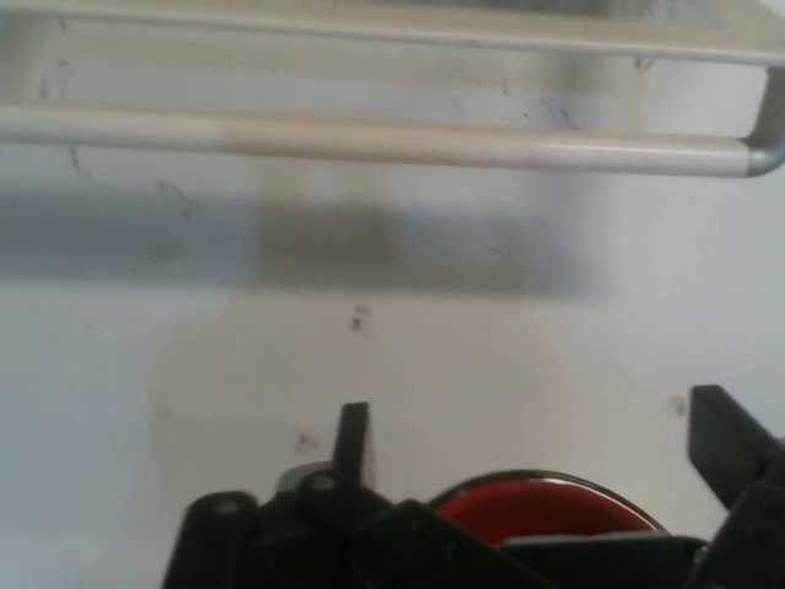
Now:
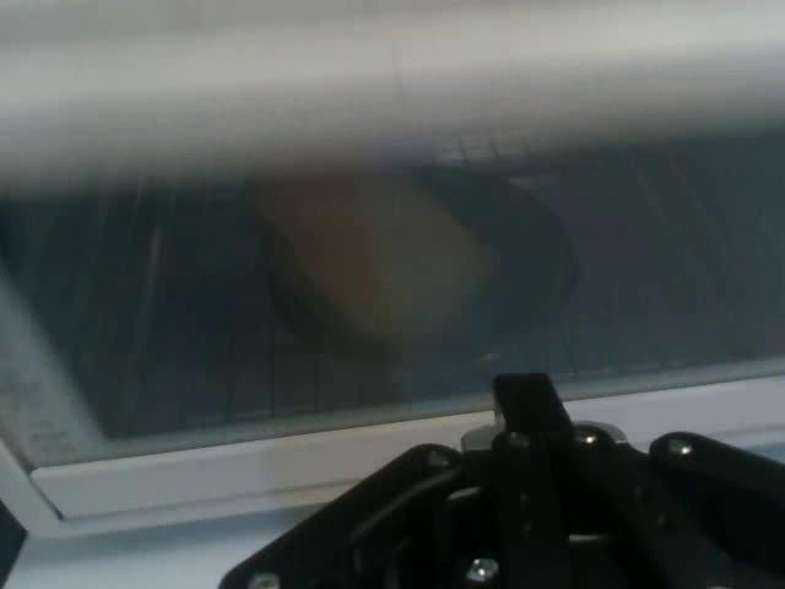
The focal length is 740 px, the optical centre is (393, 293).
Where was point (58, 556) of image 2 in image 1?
out of view
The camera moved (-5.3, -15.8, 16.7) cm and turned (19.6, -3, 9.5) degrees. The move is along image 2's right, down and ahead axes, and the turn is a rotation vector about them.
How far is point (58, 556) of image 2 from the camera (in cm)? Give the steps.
In image 1: out of view, so can't triangulate
Depth by eye ≈ 38.3 cm
